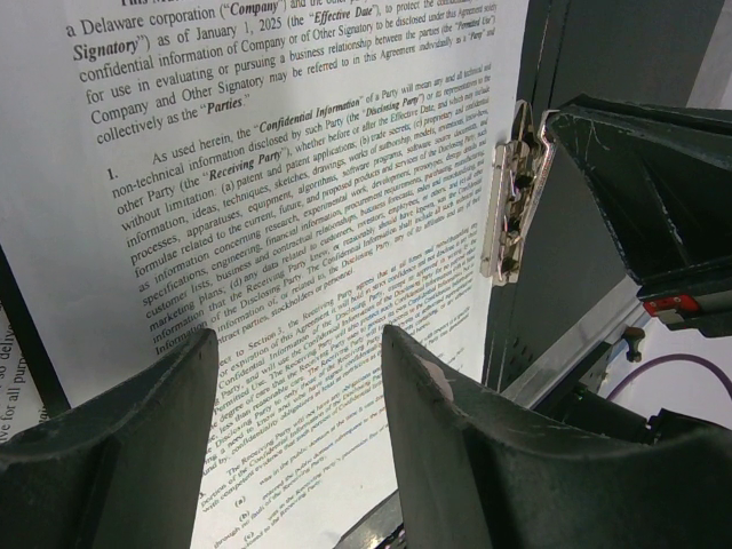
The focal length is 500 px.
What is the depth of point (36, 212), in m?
0.11
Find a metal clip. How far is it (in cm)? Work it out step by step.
Position in the image: (522, 154)
Endpoints: (487, 276), (532, 126)
Size in pixels = √((532 - 487)² + (276 - 126)²) = 157 px
True size ≈ 7.5 cm
Distance from the camera = focal length × true size / size in pixels = 500 × 7.5 / 157 = 23.9 cm
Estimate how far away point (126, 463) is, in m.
0.07
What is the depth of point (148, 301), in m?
0.13
